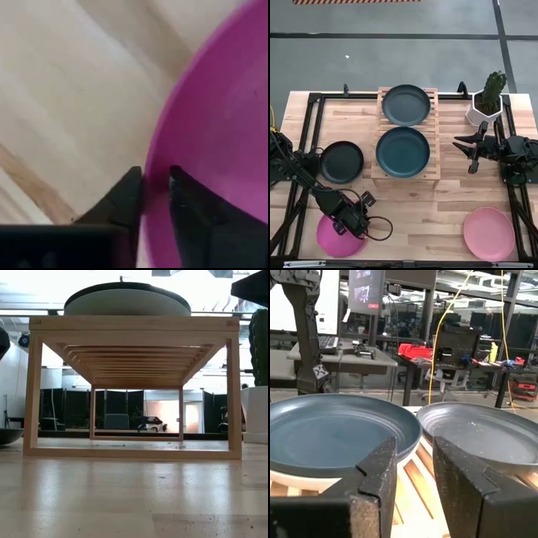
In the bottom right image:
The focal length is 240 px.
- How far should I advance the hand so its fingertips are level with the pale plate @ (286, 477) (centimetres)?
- 6.0 centimetres
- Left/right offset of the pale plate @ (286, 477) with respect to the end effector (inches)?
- 3.8 inches left
